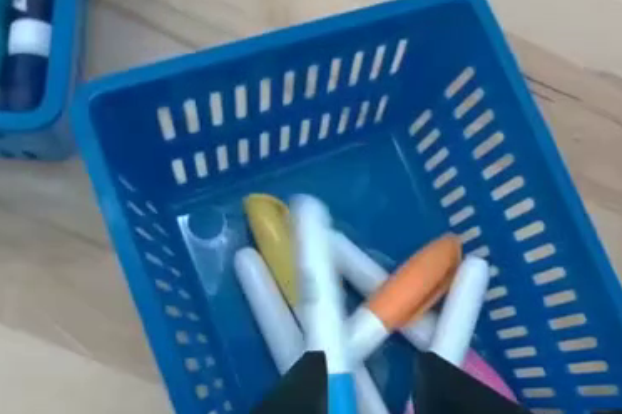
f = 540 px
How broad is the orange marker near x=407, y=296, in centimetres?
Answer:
About 1.5 centimetres.
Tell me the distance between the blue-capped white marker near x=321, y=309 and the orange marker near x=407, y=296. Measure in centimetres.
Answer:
About 2.8 centimetres.
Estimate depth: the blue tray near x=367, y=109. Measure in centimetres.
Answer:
About 18.0 centimetres.
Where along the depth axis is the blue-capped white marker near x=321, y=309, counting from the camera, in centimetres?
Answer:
About 15.2 centimetres.
